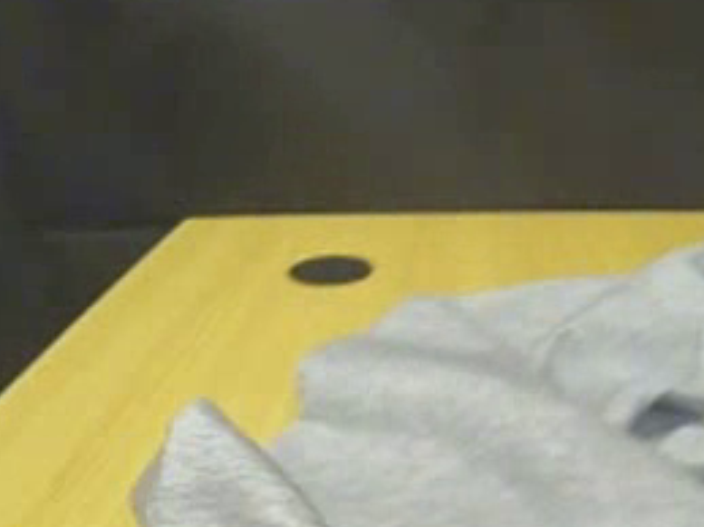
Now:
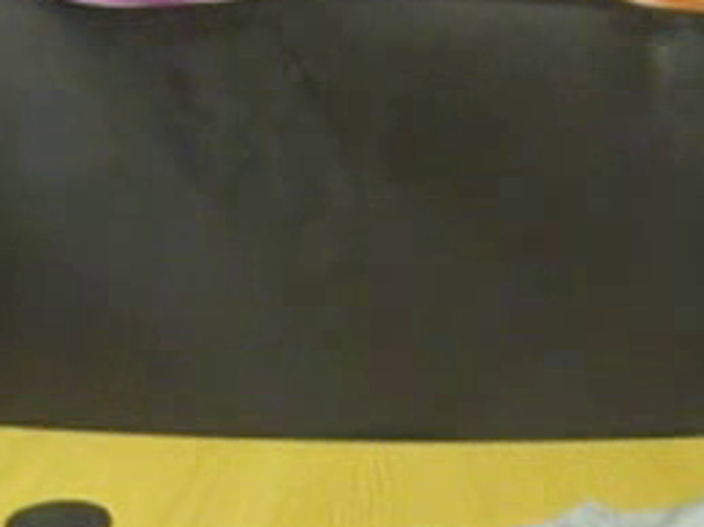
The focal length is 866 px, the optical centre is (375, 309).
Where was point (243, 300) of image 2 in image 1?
[443, 110]
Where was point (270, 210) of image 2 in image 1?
[463, 40]
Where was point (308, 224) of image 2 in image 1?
[493, 50]
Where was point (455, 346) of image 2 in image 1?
[607, 144]
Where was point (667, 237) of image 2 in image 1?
out of view
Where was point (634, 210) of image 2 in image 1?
out of view
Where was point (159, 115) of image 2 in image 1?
out of view
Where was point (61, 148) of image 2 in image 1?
out of view
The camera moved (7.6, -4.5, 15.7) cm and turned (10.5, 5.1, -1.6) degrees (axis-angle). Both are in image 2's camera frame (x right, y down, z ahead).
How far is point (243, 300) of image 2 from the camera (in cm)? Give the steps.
Match in image 1: (443, 110)
Lens distortion: too large to triangulate
Depth: about 52.0 cm
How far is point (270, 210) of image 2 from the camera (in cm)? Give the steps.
Match in image 1: (463, 40)
Lens distortion: too large to triangulate
Depth: about 50.8 cm
